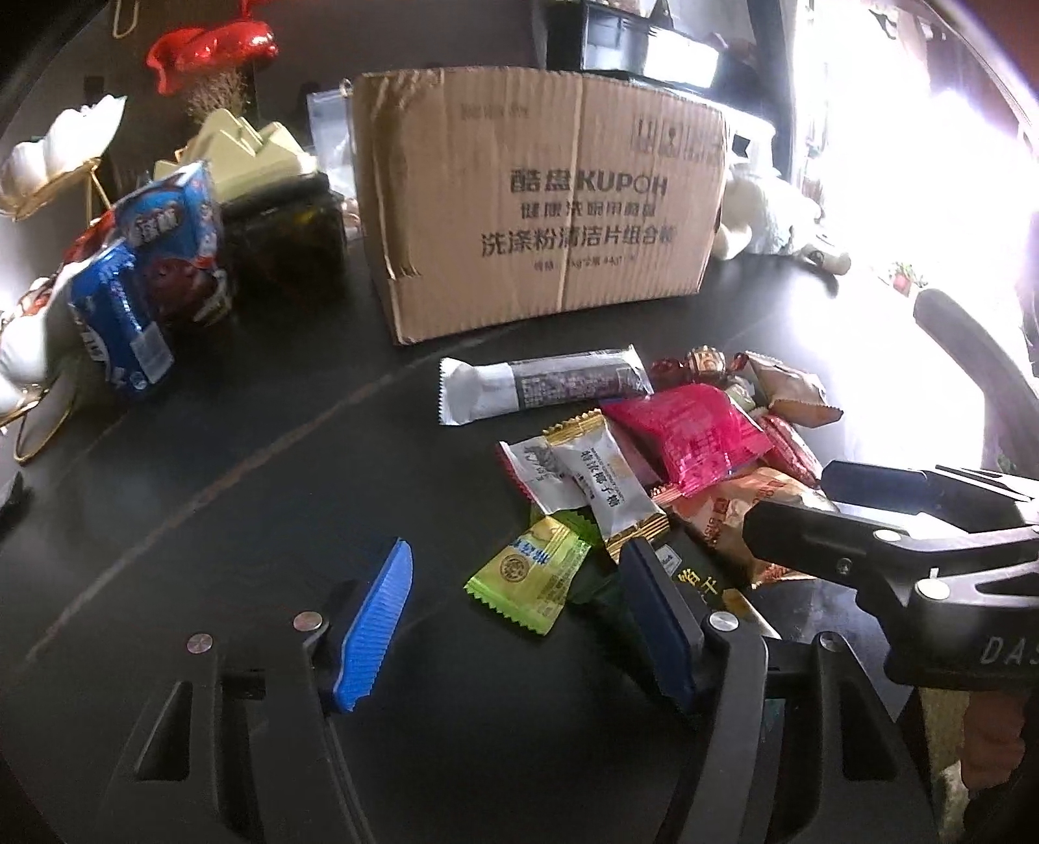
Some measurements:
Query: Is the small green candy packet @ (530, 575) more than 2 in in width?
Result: No.
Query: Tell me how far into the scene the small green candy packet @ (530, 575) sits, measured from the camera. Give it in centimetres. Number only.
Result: 12.7
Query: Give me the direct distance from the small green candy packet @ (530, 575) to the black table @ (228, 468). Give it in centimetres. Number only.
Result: 15.4
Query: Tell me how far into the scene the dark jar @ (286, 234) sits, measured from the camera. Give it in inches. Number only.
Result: 10.3
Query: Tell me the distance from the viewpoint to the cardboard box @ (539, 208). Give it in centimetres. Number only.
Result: 18.0
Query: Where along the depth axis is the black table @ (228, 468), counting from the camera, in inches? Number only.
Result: 6.3
